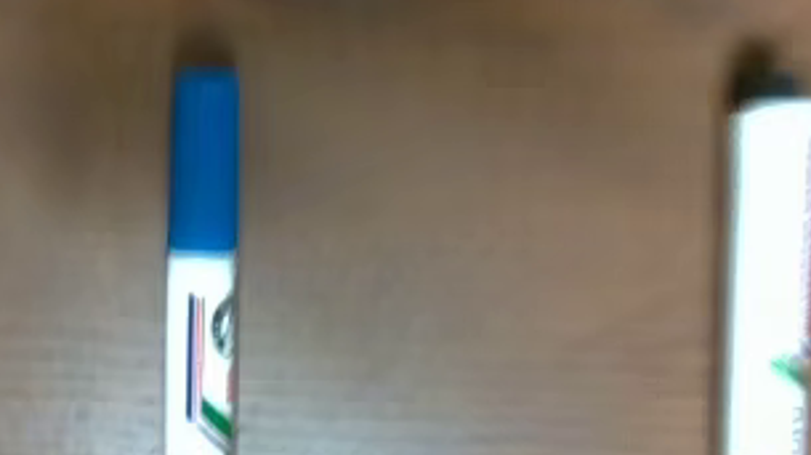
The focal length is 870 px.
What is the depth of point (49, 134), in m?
0.193
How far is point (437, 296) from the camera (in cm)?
19.9
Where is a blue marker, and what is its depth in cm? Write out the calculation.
Pixel: (208, 89)
Edges: (167, 372), (236, 373)
Size in the image = sqrt((236 - 167)^2 + (373 - 372)^2) = 69 px
True size: about 1.5 cm
Distance from the camera = focal length * true size / size in the image = 870 * 1.5 / 69 = 18.9 cm
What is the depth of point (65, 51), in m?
0.192
